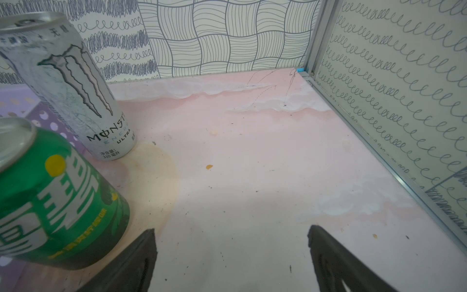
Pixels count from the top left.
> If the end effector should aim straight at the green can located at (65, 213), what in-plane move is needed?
left by 106mm, up by 4mm
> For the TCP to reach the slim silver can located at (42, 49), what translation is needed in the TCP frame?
left by 151mm, up by 92mm, forward by 83mm
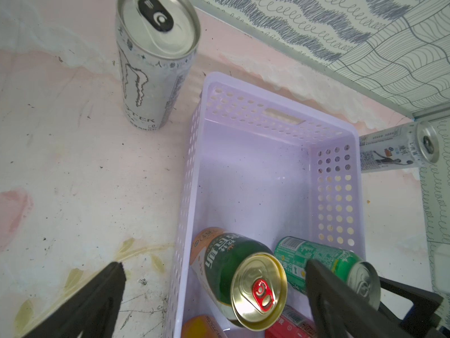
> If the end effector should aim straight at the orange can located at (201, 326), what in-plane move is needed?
left by 14mm, down by 159mm
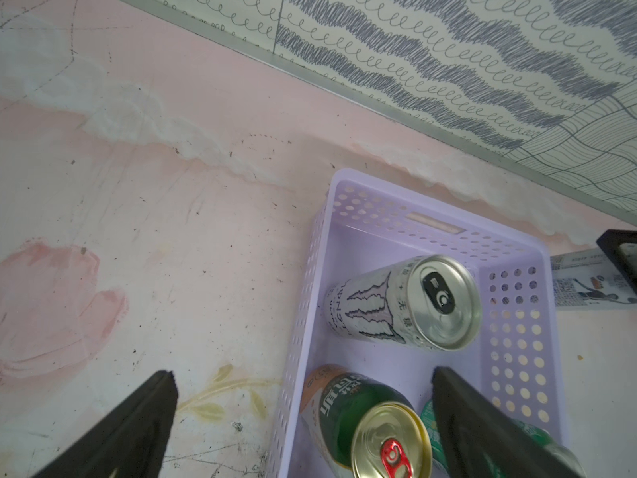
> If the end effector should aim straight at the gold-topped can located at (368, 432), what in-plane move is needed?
right by 40mm, down by 88mm
